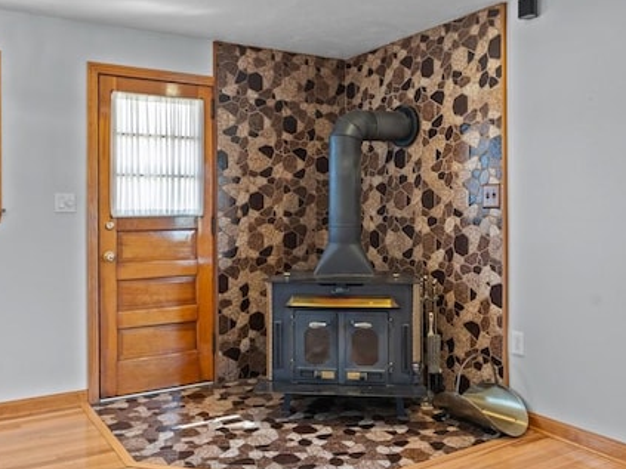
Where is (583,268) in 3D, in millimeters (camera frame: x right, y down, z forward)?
(1282, 161, 2931)

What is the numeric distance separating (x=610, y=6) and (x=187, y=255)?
2.68 metres

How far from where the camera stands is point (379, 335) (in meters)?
3.25

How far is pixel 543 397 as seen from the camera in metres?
3.11

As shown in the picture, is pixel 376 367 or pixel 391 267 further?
pixel 391 267

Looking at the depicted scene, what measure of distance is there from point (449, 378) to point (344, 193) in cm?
125

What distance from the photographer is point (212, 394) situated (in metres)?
3.71

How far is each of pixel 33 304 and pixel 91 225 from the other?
21.3 inches

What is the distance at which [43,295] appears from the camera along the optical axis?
11.1 ft

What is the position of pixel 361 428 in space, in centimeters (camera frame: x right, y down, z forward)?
(25, 99, 313)

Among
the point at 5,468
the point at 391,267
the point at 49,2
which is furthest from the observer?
the point at 391,267

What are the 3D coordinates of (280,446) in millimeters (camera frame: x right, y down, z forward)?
(-156, 1001, 2878)

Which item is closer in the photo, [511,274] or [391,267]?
[511,274]

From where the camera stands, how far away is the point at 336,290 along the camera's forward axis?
10.8 feet

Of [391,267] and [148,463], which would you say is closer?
[148,463]

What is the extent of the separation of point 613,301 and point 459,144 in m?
1.21

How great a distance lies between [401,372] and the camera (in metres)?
3.24

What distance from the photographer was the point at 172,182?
3.80 metres

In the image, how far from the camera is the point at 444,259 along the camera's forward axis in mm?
3648

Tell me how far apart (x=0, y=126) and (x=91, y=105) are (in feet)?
1.66

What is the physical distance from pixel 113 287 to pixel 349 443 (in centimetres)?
168

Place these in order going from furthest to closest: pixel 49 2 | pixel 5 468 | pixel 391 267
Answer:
pixel 391 267 > pixel 49 2 > pixel 5 468

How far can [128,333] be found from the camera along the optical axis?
3.66 m
